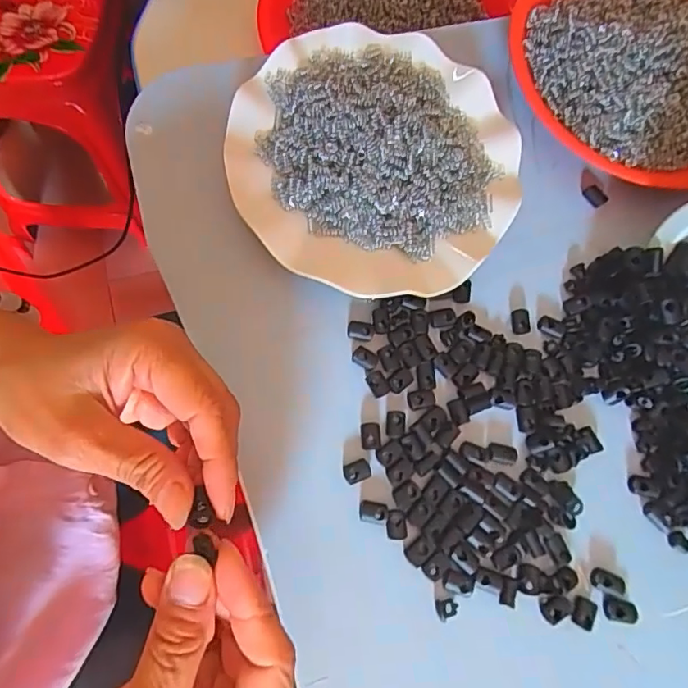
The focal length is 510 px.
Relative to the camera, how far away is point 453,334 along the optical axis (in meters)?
0.322

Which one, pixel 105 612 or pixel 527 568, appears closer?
pixel 527 568

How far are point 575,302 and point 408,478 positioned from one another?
0.153 metres

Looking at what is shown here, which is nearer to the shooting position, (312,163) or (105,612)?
(312,163)

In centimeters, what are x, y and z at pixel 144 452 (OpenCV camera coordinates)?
(-8.3, 4.4, 21.0)

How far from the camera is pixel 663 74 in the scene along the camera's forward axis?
0.346m

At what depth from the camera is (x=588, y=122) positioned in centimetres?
34.0

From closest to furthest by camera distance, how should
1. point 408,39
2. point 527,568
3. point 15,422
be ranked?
1. point 15,422
2. point 527,568
3. point 408,39

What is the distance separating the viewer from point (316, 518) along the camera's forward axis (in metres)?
0.293

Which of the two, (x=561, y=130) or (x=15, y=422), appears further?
(x=561, y=130)

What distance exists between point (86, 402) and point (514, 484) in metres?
0.232

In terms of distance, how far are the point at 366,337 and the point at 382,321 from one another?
0.047 ft

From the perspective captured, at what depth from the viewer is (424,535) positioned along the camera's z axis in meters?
0.296

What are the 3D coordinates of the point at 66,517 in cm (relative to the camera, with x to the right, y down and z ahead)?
(-19.0, 11.6, 34.5)

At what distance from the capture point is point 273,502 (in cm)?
29.8

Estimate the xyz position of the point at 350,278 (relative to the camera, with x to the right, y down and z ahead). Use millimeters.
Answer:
(2, -40, 300)

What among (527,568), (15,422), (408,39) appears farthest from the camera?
(408,39)

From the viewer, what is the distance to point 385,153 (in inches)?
12.07

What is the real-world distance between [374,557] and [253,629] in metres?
0.108

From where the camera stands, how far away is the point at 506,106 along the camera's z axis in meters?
0.358

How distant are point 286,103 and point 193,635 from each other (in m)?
0.287

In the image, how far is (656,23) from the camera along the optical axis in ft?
1.153

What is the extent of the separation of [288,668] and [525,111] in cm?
35.0
